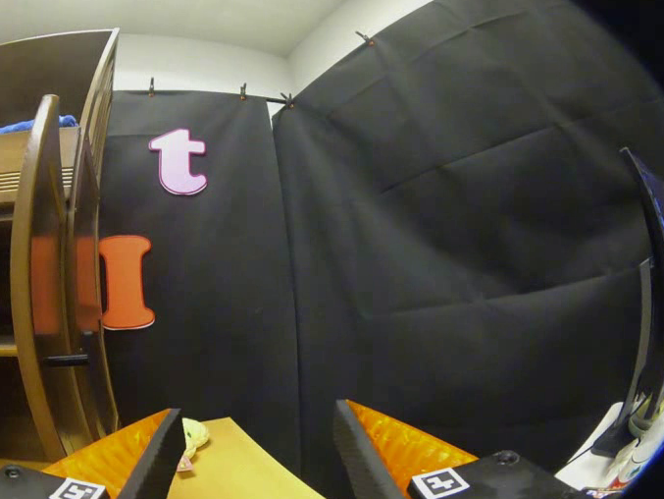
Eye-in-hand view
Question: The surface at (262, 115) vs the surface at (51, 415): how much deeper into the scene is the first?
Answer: Roughly 119.6 cm.

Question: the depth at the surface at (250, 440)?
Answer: 70.1 cm from the camera.

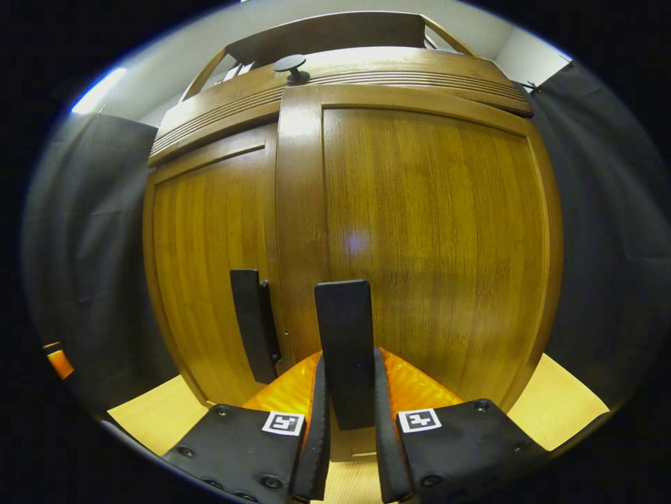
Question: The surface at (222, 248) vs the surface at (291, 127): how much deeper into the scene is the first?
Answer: Roughly 7.5 cm.

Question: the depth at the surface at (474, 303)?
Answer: 16.8 cm from the camera.

